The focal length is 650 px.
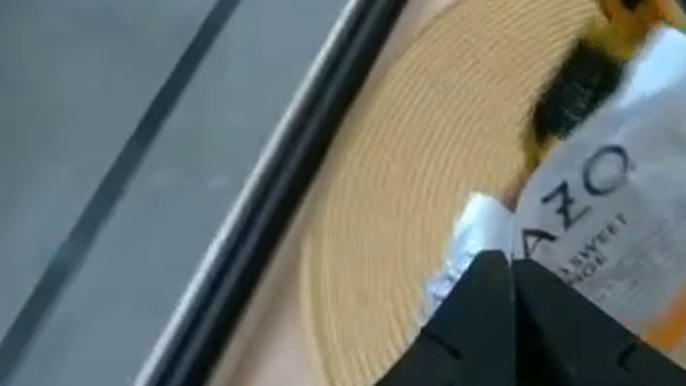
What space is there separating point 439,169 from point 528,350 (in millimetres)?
257

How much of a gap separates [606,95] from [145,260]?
1.44 m

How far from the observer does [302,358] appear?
13.09 inches

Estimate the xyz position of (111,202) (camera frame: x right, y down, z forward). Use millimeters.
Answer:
(-539, 20, 1670)

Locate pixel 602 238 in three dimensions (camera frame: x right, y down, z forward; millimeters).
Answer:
(54, 9, 128)

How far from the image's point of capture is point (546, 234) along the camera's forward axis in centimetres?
13.0

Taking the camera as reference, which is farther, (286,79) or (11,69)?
(11,69)

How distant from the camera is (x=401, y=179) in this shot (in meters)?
0.34

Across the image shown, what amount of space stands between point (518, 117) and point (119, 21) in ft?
5.91

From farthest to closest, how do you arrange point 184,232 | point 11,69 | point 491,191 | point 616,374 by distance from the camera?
point 11,69, point 184,232, point 491,191, point 616,374

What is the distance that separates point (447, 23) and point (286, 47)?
4.351 ft

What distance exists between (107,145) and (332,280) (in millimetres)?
1525

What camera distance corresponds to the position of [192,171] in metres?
1.61

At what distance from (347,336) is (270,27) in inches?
58.27

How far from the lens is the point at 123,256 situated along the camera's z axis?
62.51 inches

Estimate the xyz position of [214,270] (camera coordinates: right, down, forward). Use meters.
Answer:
(-0.066, 0.040, 0.362)

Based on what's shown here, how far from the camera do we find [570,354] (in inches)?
2.73

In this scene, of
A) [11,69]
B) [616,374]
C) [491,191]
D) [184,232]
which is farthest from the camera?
[11,69]

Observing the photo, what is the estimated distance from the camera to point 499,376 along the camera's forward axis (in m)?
0.07

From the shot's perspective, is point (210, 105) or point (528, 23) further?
point (210, 105)

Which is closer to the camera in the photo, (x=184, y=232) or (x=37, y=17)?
(x=184, y=232)

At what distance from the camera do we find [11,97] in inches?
76.83

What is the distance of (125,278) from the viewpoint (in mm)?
1559
